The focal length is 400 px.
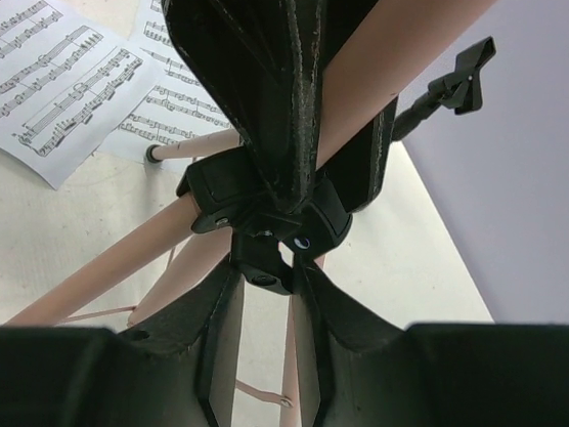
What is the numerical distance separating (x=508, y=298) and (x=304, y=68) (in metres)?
0.630

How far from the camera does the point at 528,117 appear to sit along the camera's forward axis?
52.5 centimetres

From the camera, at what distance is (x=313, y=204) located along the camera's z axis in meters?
0.126

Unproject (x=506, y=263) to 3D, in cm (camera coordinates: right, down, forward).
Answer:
(32.8, 7.4, 60.0)

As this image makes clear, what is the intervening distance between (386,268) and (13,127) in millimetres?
449

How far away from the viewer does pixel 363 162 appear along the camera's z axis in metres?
0.123

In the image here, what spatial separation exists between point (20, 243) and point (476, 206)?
0.584 metres

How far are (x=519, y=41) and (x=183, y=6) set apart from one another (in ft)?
1.749

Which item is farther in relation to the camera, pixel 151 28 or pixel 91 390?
pixel 151 28

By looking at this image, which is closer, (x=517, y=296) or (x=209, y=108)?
(x=209, y=108)

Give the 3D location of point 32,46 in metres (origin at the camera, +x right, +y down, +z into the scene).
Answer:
(-0.265, -0.176, 0.413)

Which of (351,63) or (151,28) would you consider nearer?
(351,63)

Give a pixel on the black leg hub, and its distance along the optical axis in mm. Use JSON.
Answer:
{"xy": [258, 215], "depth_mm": 133}

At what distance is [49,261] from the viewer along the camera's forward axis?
340mm

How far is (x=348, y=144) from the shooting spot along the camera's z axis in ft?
0.413

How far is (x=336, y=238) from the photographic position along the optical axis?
136 mm

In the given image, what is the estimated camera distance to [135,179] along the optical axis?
16.14 inches

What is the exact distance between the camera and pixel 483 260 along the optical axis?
0.624 meters
